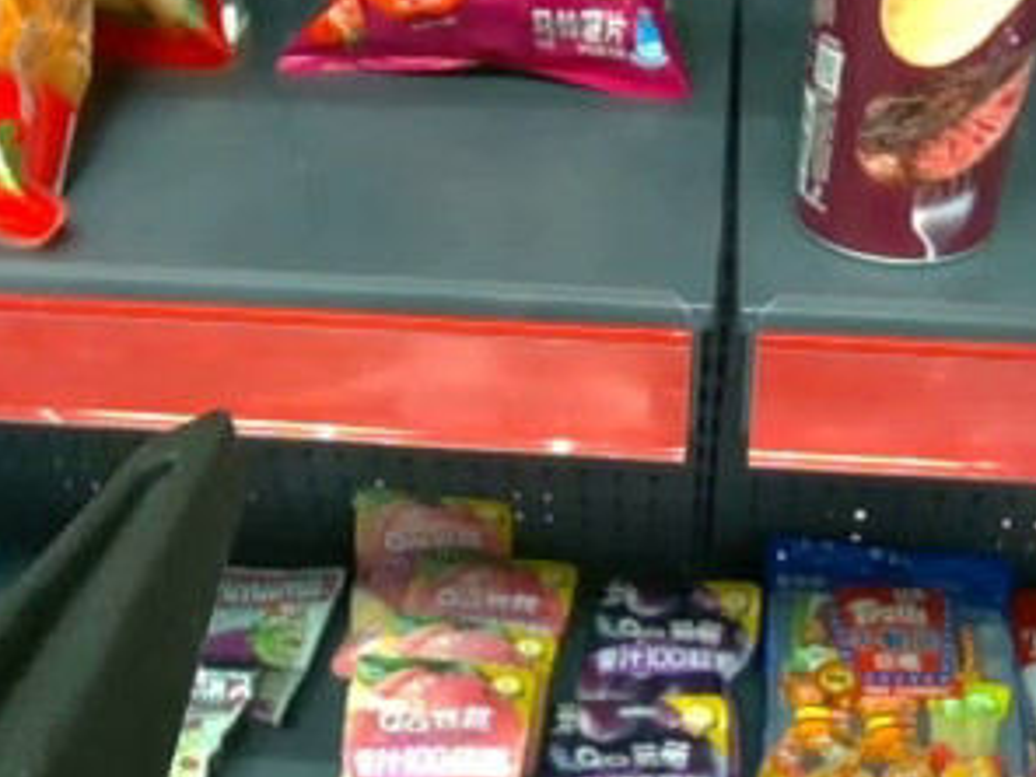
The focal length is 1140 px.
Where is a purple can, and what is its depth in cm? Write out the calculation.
Pixel: (925, 54)
Edges: (811, 46), (1034, 66)
Apparent size = sqrt((1034 - 811)**2 + (66 - 46)**2) = 224 px
Physical size ~ 6.3 cm
Depth = focal length * physical size / apparent size = 1140 * 6.3 / 224 = 32.1 cm
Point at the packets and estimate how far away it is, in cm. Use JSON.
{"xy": [610, 775], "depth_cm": 67.2}
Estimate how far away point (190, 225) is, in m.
0.374
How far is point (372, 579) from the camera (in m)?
0.785
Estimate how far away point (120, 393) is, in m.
0.357
